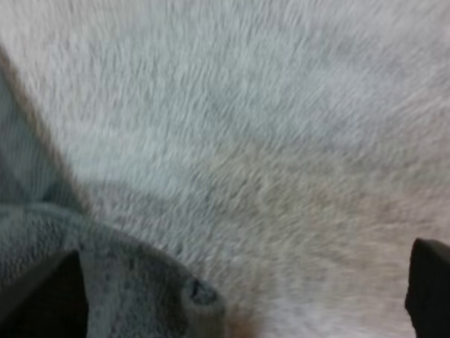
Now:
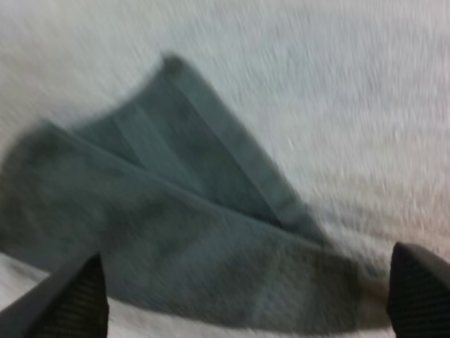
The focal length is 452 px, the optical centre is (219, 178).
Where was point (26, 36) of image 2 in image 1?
out of view
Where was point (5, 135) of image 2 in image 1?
out of view
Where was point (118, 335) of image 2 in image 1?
out of view
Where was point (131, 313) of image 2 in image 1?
out of view
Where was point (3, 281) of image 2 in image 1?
out of view
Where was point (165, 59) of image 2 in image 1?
out of view
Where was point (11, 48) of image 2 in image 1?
out of view
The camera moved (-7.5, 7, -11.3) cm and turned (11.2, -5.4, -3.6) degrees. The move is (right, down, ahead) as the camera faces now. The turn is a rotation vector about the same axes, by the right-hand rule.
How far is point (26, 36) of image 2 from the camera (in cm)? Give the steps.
In image 1: out of view, so can't triangulate
Depth by eye ≈ 39.9 cm
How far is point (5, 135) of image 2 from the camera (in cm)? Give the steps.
In image 1: out of view, so can't triangulate
Depth by eye ≈ 38.9 cm
